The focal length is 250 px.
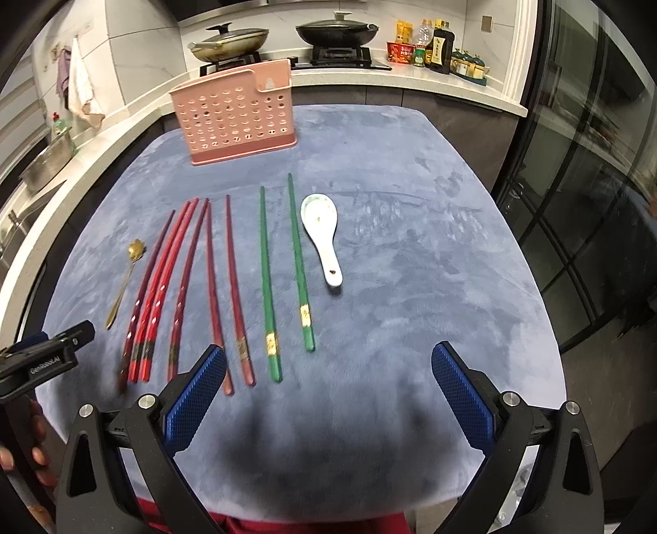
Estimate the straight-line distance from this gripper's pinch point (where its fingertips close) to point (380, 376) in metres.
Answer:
0.074

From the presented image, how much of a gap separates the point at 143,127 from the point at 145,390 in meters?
0.743

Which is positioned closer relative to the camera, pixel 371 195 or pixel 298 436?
pixel 298 436

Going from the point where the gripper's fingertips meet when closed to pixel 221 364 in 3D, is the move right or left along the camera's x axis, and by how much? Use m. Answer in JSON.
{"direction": "left", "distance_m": 0.051}

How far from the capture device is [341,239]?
0.844ft

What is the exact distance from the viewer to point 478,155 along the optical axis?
81.0cm

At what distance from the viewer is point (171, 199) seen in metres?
0.312

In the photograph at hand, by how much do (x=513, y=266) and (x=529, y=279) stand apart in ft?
0.087

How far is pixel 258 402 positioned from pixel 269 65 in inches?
17.46

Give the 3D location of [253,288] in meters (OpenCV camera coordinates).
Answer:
(-0.070, 0.011, 0.227)

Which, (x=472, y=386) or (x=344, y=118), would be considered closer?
(x=472, y=386)

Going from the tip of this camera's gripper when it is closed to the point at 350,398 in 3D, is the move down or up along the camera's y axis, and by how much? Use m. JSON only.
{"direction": "down", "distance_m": 0.053}

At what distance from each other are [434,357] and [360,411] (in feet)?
0.288

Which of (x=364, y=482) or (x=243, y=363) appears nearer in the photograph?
(x=364, y=482)

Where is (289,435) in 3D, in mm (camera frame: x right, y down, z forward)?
(-29, 114, 156)

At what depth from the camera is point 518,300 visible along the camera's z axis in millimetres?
210

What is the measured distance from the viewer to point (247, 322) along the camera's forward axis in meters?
0.208

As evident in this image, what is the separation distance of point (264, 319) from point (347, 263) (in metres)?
0.093

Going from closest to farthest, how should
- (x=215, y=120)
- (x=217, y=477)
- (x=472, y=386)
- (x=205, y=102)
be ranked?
(x=472, y=386)
(x=217, y=477)
(x=205, y=102)
(x=215, y=120)

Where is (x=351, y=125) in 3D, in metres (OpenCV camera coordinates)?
(0.040, -0.286, 0.423)

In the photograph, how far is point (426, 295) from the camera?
218 mm

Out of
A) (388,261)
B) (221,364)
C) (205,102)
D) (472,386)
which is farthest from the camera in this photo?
(205,102)

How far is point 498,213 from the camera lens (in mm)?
286

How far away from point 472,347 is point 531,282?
0.124 metres

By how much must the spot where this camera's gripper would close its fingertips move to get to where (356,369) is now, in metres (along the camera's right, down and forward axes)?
(0.019, 0.034, 0.055)

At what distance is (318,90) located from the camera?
621 mm

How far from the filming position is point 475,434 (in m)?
0.063
